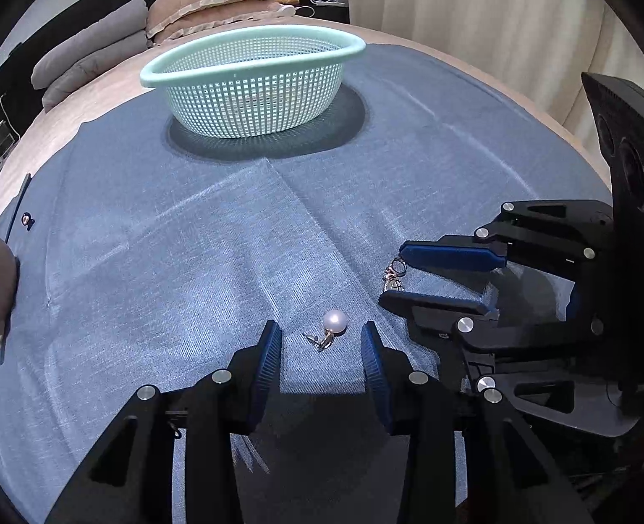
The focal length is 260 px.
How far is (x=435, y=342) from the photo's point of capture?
111mm

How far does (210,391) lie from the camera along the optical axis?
2.64 inches

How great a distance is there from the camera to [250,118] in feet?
0.548

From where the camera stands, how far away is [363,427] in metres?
0.096

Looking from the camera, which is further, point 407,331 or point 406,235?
point 406,235

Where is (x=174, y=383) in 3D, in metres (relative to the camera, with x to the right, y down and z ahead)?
(-0.070, 0.058, 0.099)

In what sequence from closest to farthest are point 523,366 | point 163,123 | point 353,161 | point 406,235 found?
point 523,366 → point 406,235 → point 353,161 → point 163,123

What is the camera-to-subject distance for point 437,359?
0.115 meters

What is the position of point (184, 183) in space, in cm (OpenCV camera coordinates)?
(-10.0, -5.8, 16.4)

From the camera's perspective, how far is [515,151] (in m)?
0.222

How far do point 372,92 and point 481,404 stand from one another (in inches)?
12.22

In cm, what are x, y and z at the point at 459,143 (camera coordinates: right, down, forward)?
(13.5, -11.6, 21.0)

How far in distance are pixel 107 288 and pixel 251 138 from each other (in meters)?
0.158

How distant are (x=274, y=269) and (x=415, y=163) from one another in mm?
139

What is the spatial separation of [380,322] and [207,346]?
84 mm

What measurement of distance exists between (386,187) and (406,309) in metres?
0.089

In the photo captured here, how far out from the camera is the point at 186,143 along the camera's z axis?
0.190 meters

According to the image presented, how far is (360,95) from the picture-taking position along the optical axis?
24.5cm

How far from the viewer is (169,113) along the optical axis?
0.728ft

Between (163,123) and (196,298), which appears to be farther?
(163,123)

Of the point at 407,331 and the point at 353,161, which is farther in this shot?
the point at 353,161

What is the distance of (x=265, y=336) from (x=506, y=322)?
138 mm

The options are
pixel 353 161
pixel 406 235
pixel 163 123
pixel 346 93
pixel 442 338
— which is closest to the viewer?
pixel 442 338
